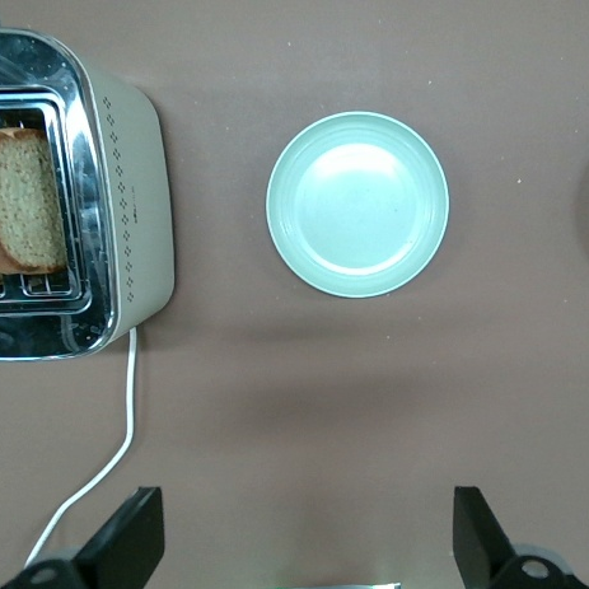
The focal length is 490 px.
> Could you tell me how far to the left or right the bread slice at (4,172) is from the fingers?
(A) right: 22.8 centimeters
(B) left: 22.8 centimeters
B
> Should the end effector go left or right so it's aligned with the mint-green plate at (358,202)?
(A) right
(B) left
A
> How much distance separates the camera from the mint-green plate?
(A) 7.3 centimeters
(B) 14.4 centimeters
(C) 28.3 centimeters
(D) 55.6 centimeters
D
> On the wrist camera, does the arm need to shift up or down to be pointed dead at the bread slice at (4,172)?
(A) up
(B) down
A
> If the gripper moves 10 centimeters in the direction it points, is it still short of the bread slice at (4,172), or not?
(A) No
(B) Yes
B
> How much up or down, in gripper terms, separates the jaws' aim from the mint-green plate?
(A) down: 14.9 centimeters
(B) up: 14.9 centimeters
B
